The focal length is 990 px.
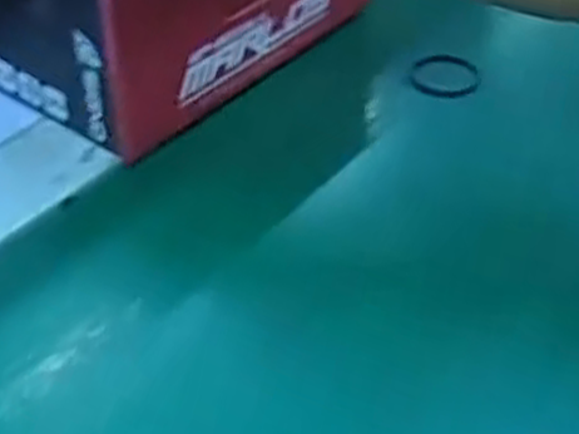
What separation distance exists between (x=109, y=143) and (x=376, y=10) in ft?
0.55

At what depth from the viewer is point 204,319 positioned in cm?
43.7

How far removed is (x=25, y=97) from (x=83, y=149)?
46mm

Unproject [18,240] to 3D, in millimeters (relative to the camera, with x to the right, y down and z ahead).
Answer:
(-113, 9, 424)

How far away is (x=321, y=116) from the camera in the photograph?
0.52m

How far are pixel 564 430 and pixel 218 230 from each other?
17.3cm

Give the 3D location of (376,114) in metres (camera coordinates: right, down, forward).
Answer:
(0.043, -0.051, 0.488)

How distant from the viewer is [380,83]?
1.653 ft

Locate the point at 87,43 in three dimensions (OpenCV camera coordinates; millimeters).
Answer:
(-87, -75, 426)

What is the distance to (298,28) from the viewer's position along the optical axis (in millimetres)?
509

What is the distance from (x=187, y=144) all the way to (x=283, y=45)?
7.5 centimetres

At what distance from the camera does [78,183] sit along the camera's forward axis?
44.3cm

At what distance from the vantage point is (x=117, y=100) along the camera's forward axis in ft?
1.44

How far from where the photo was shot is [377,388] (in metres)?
0.43

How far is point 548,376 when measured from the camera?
420mm

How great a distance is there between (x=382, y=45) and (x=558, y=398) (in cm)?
20.6

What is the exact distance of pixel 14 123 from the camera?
1.580ft
